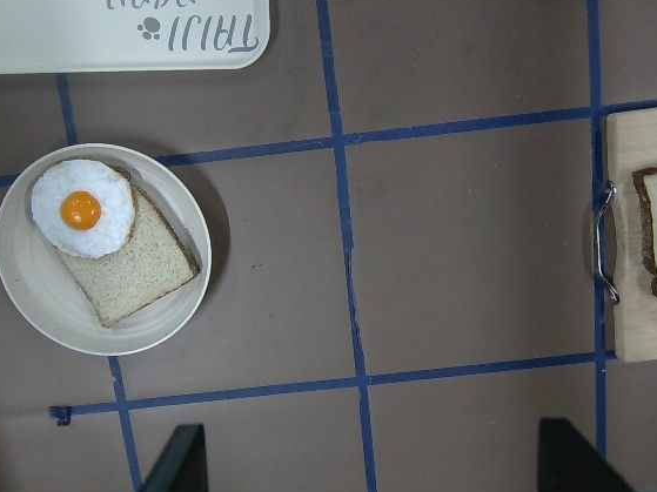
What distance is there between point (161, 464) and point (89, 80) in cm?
45.8

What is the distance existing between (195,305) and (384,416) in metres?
0.22

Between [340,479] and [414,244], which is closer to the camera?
[414,244]

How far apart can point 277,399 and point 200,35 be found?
0.36 metres

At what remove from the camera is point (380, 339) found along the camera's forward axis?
0.54 m

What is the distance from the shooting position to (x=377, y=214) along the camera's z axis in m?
0.52

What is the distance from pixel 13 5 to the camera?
47.9 cm

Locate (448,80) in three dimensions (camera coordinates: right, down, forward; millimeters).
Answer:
(108, -150, 491)

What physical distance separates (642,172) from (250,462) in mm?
470

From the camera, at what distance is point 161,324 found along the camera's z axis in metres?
0.52

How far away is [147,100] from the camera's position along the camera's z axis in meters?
0.50

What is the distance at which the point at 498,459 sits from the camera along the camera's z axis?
1.858ft

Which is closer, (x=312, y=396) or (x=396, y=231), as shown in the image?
(x=396, y=231)

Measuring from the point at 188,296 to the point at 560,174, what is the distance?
1.204ft

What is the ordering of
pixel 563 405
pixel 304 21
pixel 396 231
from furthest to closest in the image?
pixel 563 405
pixel 396 231
pixel 304 21

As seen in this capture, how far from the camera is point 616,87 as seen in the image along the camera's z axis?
49.1cm

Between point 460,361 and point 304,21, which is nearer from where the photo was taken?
point 304,21

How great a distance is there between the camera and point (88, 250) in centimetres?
49.7

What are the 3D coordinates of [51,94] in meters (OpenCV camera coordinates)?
(-0.254, -0.139, 0.497)

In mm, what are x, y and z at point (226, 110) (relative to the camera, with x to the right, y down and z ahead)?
(-94, -124, 498)

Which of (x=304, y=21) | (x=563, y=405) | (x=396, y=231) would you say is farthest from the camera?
(x=563, y=405)

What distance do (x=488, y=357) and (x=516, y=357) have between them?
0.03 meters

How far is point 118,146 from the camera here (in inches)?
19.92
